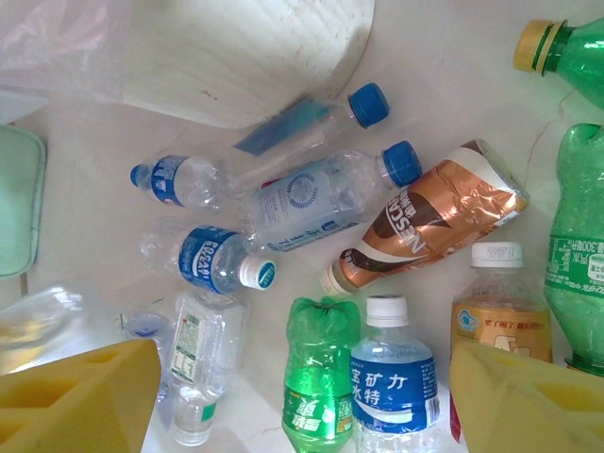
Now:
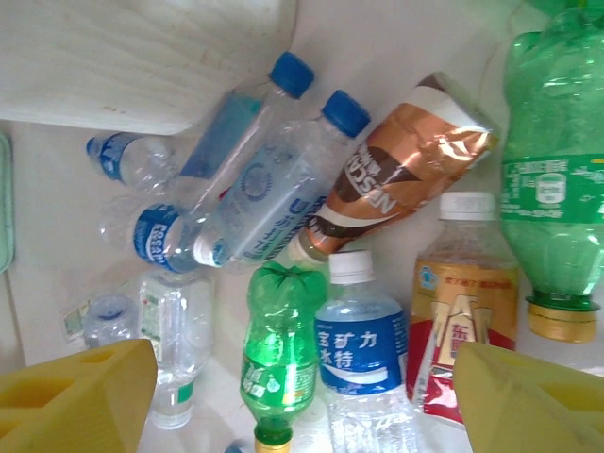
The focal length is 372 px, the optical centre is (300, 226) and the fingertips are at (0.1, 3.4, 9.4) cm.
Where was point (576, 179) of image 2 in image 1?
out of view
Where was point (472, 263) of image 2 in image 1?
[508, 306]
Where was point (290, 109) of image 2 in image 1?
[354, 135]
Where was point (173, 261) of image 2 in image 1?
[216, 281]
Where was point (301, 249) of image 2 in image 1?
[333, 278]
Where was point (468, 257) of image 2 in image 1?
[504, 301]
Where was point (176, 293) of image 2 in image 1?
[217, 316]
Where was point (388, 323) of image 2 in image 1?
[417, 368]
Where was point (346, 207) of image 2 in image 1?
[381, 242]
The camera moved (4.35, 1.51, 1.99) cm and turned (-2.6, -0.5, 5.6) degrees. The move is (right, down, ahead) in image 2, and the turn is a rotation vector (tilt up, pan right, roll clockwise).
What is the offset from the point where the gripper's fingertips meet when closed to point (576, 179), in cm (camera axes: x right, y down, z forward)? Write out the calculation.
Same point in image 1: out of view, so can't triangulate
Estimated depth ~ 16.5 cm
Right of the camera ~ 12.4 cm
Down from the camera ~ -2.1 cm
From the fingertips = (right, down, depth) - fingertips = (12.4, -2.1, 16.5) - (0.1, 3.4, 9.4) = (12.3, -5.5, 7.1) cm
Between the fingers? no
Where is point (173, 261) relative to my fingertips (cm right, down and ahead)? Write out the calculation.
Same point in image 1: (216, 281)
Lens distortion: small
Without the rotation = (216, 281) rotated by (2.6, 0.5, -5.6) degrees = (225, 271)
Parallax in x = 225 - 173 = 52 px
Pixels from centre = 225 - 300 = -75 px
Depth = (focal length * move right - pixels from centre * move ahead) / parallax = (372 * 4.35 - (-75) * 1.99) / 52 = (1618.2 - (-149.25)) / 52 = 1767.45 / 52 = 34.0 cm
Right of the camera = (x - centre x) * depth / focal length = (173 - 300) * 34.0 / 372 = -11.6 cm
Down from the camera = (y - centre y) * depth / focal length = (261 - 226) * 34.0 / 372 = 3.2 cm
From the fingertips = (right, down, depth) - fingertips = (-11.6, 3.2, 34.0) - (0.1, 3.4, 9.4) = (-11.7, -0.2, 24.6) cm
Between the fingers? no
